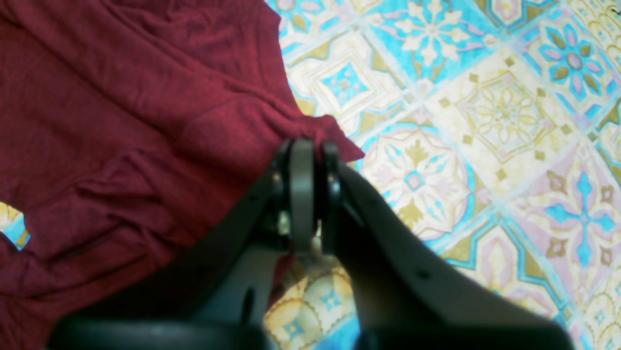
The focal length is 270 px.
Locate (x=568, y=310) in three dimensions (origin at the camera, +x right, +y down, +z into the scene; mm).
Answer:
(161, 84, 163)

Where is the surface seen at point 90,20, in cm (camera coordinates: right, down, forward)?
(-13.7, -9.7, 16.4)

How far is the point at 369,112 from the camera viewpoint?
193 millimetres

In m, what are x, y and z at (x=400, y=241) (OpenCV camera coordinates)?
(0.022, 0.016, 0.066)

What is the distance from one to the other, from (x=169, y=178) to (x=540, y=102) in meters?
0.262

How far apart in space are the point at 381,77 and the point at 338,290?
154 millimetres

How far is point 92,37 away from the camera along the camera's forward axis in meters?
0.163

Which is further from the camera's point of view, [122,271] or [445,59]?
[445,59]

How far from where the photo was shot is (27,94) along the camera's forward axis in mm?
160

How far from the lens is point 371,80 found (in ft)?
0.653

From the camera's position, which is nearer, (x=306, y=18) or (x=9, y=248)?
(x=9, y=248)

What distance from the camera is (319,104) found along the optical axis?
19.4cm

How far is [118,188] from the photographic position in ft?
0.481

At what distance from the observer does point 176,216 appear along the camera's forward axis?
14.9 centimetres

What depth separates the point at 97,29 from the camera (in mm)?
163

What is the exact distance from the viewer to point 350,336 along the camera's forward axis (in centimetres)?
15.8

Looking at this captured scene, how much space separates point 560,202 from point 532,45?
0.125 metres

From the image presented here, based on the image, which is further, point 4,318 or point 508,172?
point 508,172

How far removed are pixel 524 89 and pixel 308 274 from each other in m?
0.209

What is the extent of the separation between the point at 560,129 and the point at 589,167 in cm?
3.3

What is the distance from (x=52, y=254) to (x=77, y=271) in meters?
0.016
